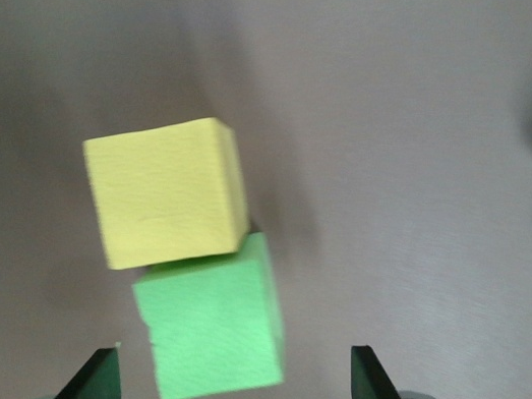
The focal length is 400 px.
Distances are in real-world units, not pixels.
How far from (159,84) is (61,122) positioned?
0.066 m

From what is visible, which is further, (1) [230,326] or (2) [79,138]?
(2) [79,138]

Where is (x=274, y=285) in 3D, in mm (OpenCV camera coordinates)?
(5, 51, 234)

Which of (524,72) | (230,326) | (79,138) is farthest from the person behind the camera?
(79,138)

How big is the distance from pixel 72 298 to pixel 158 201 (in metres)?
0.124

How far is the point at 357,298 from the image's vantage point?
0.232 meters

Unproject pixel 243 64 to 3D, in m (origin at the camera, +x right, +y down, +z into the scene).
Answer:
(-0.013, -0.077, 0.226)

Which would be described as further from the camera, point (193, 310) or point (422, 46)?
point (422, 46)

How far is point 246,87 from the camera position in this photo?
0.227m

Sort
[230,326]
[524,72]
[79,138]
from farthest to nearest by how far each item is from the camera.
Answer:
[79,138] > [524,72] > [230,326]

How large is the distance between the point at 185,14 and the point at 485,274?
22.8 cm

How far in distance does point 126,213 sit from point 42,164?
104 millimetres

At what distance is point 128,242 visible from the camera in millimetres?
177

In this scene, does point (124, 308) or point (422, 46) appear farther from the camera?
point (124, 308)

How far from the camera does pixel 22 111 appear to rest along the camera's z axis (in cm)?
24.0

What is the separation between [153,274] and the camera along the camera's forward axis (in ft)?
0.602

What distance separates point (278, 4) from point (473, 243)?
0.174m

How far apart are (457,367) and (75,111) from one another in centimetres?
27.5

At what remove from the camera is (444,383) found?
232mm

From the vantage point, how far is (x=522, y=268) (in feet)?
0.729

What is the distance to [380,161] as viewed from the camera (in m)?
0.224

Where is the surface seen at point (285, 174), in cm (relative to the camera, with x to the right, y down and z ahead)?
(1.1, -1.4, 22.9)

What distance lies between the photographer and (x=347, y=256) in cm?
23.0
